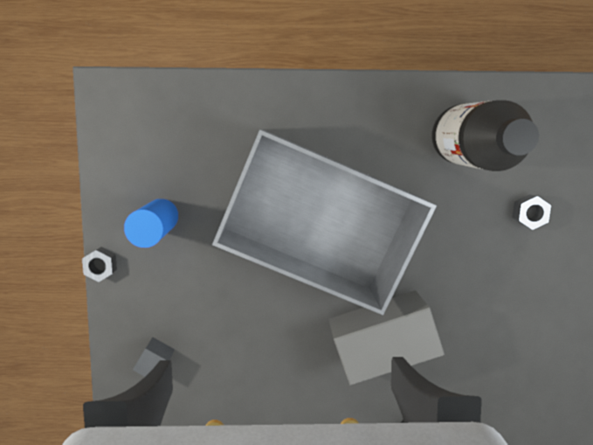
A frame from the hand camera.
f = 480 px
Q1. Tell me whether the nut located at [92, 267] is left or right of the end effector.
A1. left

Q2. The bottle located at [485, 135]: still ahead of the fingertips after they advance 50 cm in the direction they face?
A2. No

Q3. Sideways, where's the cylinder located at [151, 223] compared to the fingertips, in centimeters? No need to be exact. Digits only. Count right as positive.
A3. -13

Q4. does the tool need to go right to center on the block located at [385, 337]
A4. Yes

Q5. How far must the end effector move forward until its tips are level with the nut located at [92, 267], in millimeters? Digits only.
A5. 364

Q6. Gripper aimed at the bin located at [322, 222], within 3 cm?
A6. No

